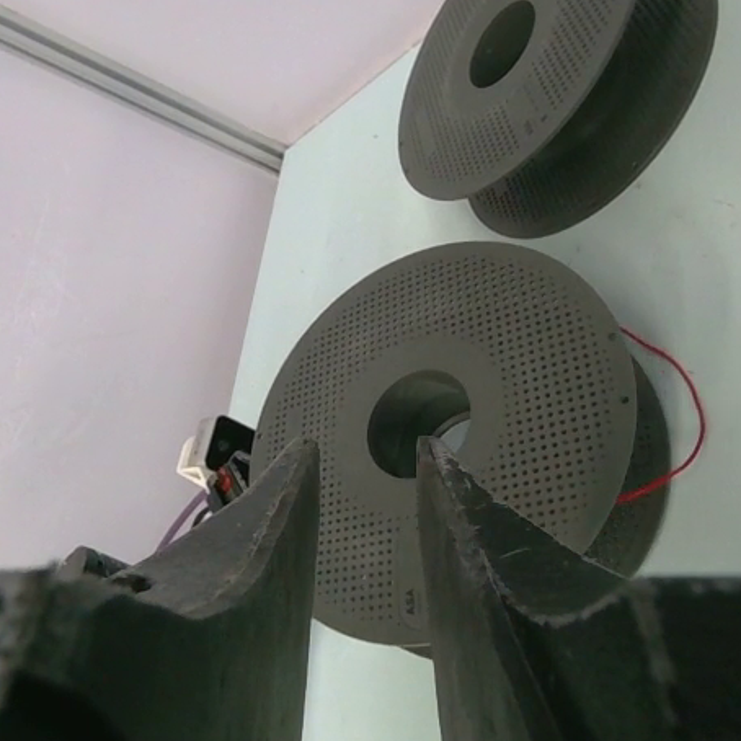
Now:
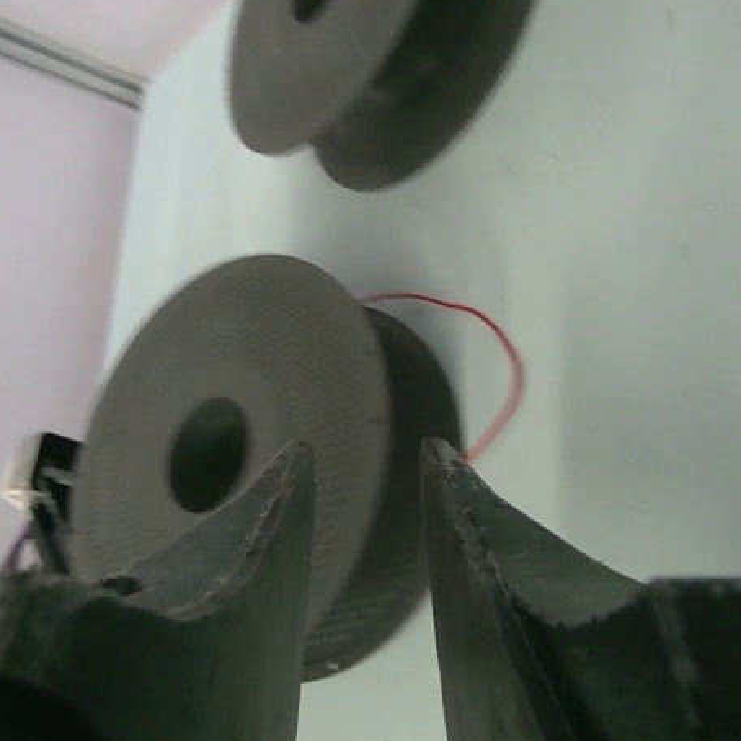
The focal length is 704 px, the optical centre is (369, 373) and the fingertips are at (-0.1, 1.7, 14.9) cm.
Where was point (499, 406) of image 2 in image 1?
[692, 431]
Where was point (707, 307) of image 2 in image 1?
out of view
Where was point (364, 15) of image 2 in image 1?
[549, 77]
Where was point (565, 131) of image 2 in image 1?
[738, 183]
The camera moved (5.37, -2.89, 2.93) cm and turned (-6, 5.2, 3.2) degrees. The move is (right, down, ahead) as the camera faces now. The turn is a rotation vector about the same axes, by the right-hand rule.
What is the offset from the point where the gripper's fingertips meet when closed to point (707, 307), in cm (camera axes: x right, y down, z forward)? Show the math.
Same point in image 1: out of view, so can't triangulate
Depth by eye ≈ 24.1 cm
Right of the camera = (x - centre x) · depth / focal length = (707 - 369) · 24.1 / 704 = 11.6 cm
Down from the camera = (y - centre y) · depth / focal length = (307 - 373) · 24.1 / 704 = -2.3 cm
From the fingertips = (right, down, depth) - fingertips = (11.6, -2.3, 24.1) - (-0.1, 1.7, 14.9) = (11.7, -4.0, 9.2) cm
Is that point where the fingertips would close? no
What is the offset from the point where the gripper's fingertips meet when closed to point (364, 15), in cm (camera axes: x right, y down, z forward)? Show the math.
Same point in image 1: (549, 77)
Lens distortion: small
Without the rotation = (549, 77) rotated by (6, -5.2, -3.2) degrees = (470, -16)
Disparity in x = 470 - 364 = 106 px
Pixels from centre = 470 - 369 = 101 px
Depth = (focal length · move right - pixels from centre · move ahead) / disparity = (704 · 5.37 - 101 · 2.93) / 106 = (3780.48 - 295.93) / 106 = 3484.55 / 106 = 32.9 cm
Right of the camera = (x - centre x) · depth / focal length = (364 - 369) · 32.9 / 704 = -0.2 cm
Down from the camera = (y - centre y) · depth / focal length = (15 - 373) · 32.9 / 704 = -16.7 cm
From the fingertips = (right, down, depth) - fingertips = (-0.2, -16.7, 32.9) - (-0.1, 1.7, 14.9) = (-0.1, -18.4, 18.0) cm
Is that point where the fingertips would close? no
